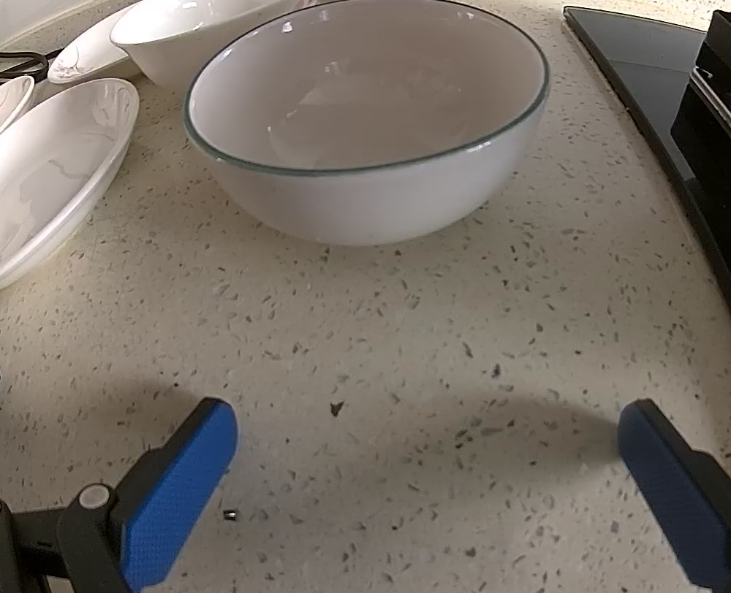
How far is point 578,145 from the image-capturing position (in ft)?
0.58

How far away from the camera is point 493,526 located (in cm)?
10.4

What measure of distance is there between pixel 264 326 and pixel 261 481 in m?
0.05

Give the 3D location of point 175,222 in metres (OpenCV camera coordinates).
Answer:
(-0.081, -0.031, 0.176)

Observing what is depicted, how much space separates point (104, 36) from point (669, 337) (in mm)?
427

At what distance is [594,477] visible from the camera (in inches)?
4.16

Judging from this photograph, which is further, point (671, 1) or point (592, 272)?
point (671, 1)

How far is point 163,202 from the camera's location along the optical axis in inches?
7.25

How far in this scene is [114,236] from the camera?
0.584ft

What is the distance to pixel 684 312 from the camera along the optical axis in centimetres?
12.7

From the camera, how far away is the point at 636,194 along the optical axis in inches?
6.21

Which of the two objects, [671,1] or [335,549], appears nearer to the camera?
[335,549]

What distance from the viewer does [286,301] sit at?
0.489ft

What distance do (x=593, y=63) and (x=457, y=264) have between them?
177mm

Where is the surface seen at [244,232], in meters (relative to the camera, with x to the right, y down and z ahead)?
(-0.047, -0.024, 0.168)

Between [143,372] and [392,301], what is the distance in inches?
3.46

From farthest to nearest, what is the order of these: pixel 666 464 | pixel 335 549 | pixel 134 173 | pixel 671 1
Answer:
pixel 671 1
pixel 134 173
pixel 335 549
pixel 666 464

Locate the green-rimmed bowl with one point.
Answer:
(366,127)

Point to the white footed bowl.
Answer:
(224, 14)
